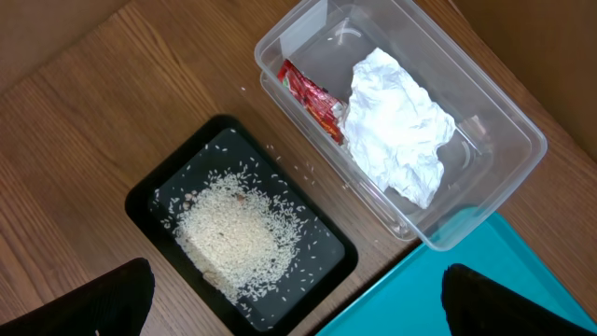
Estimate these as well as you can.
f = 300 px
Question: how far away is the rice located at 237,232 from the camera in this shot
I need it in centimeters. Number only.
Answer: 42.1

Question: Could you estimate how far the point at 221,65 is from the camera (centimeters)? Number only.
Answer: 44.8

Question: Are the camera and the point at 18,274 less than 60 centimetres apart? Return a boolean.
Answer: True

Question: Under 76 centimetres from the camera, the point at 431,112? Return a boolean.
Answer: True

